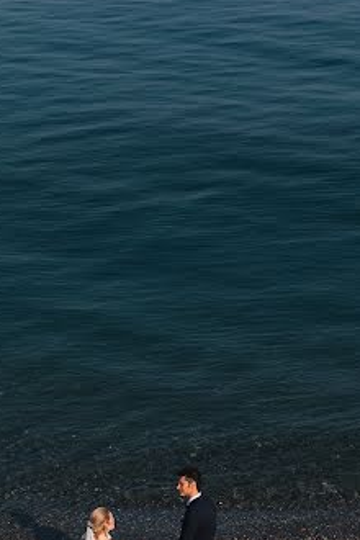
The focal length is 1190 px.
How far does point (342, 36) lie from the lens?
62.7 meters

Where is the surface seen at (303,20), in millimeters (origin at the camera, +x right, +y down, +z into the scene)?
(6868, -13868, 66145)

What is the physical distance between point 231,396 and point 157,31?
3892 centimetres

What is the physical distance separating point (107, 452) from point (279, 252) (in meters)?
13.5

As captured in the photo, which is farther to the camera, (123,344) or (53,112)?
(53,112)

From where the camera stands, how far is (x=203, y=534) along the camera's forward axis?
17232 mm

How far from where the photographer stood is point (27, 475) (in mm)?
26105

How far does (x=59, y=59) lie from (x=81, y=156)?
14675mm

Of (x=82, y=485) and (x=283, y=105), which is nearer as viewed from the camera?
(x=82, y=485)

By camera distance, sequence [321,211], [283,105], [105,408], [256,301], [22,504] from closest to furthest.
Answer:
[22,504] < [105,408] < [256,301] < [321,211] < [283,105]

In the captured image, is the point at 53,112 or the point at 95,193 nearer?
the point at 95,193

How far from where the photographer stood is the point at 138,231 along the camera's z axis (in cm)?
4029

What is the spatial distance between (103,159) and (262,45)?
1784 centimetres

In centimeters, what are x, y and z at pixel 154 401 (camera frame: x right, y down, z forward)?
(-63, 329, 2969)

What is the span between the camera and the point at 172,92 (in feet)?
179

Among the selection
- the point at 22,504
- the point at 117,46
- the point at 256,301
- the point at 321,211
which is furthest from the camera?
the point at 117,46

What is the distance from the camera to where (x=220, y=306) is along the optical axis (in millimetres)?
35283

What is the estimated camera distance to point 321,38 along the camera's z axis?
62.3 m

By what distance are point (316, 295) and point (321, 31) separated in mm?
31167

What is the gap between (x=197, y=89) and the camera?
54.9 metres

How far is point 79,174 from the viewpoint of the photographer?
45.2 meters

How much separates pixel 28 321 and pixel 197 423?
7550 mm

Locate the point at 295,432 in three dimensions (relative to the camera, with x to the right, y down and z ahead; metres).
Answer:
(2.70, 3.81, 27.74)
